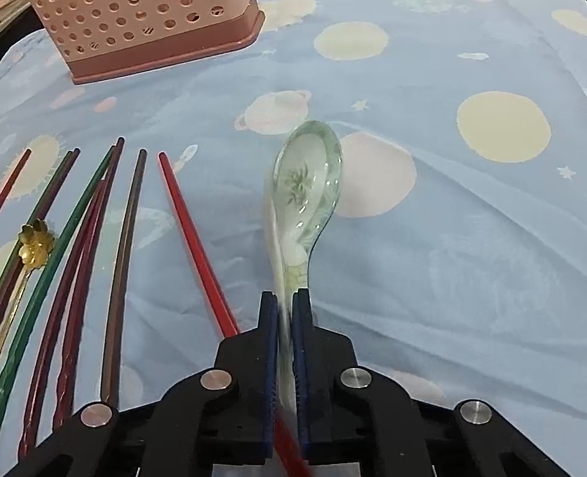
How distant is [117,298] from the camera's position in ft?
0.516

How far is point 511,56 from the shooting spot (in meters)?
0.200

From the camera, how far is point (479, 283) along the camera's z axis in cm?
13.3

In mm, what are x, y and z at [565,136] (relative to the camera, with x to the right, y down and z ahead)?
(142, -50, 159)

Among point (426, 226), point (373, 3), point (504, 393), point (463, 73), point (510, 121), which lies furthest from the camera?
point (373, 3)

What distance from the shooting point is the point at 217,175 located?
0.621 ft

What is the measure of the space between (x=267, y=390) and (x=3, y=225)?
235 mm

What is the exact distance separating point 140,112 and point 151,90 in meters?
0.025

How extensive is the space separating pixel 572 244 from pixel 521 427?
0.256ft

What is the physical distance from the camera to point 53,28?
0.815 ft

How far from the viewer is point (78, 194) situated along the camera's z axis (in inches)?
8.12

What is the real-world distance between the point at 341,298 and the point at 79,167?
0.188 meters

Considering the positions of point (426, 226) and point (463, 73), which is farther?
point (463, 73)

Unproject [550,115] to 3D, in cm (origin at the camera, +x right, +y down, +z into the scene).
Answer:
(14.1, -6.4, 16.8)

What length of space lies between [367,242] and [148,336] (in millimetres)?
98

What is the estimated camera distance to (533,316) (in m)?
0.121

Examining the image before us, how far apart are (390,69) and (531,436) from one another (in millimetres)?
203

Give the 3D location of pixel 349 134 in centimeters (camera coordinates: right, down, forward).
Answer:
(2.8, -5.2, 18.7)

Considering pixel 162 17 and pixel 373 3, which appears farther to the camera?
pixel 373 3

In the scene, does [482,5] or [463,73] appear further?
[482,5]

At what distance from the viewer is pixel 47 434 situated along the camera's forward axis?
12.9 cm

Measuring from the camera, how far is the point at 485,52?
20.6 centimetres

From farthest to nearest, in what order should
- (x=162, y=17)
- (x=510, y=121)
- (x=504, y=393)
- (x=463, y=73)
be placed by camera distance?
(x=162, y=17) > (x=463, y=73) > (x=510, y=121) > (x=504, y=393)
